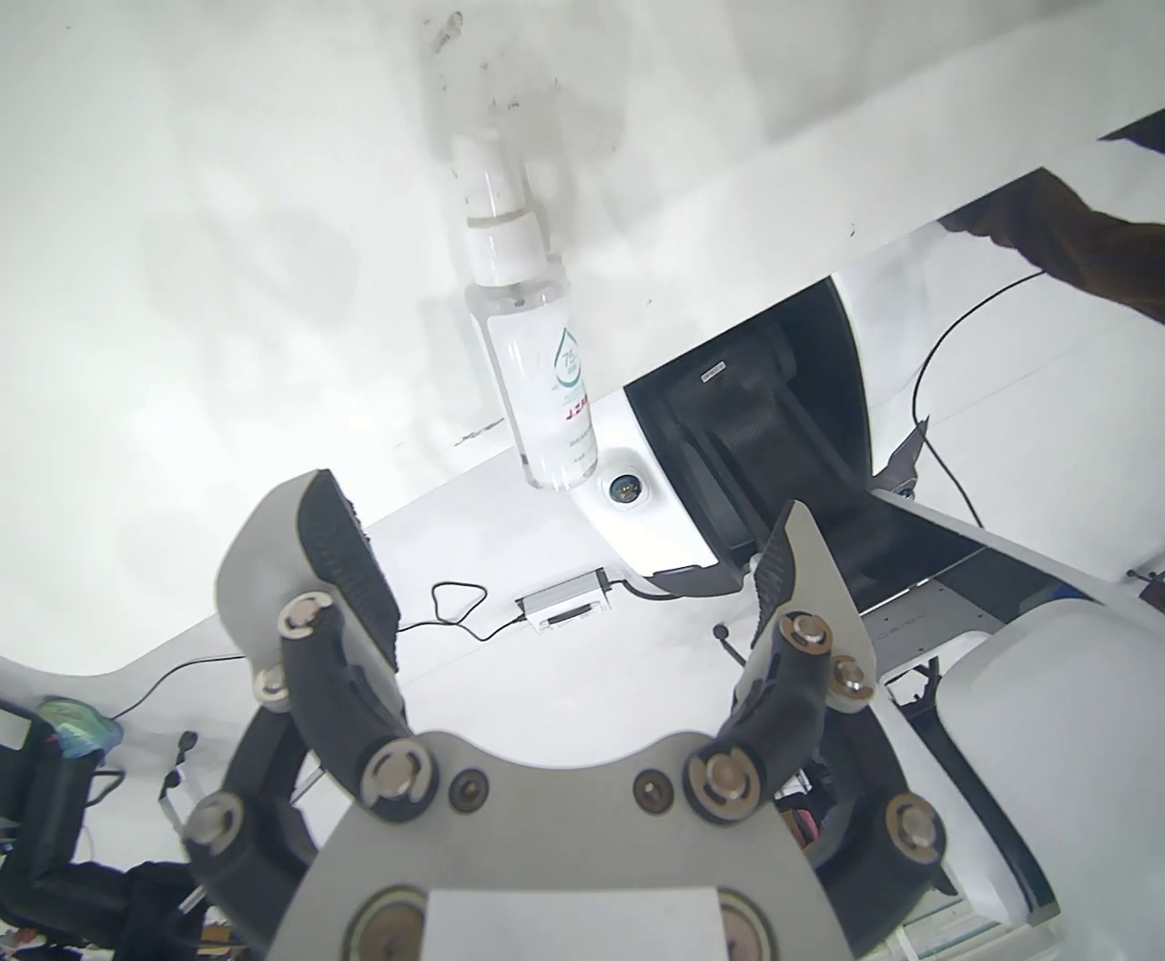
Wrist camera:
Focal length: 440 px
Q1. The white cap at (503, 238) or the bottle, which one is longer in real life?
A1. The bottle

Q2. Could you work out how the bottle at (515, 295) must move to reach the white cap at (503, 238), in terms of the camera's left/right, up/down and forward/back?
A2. 0.3 cm to the left, then 1.5 cm up, then 1.0 cm back

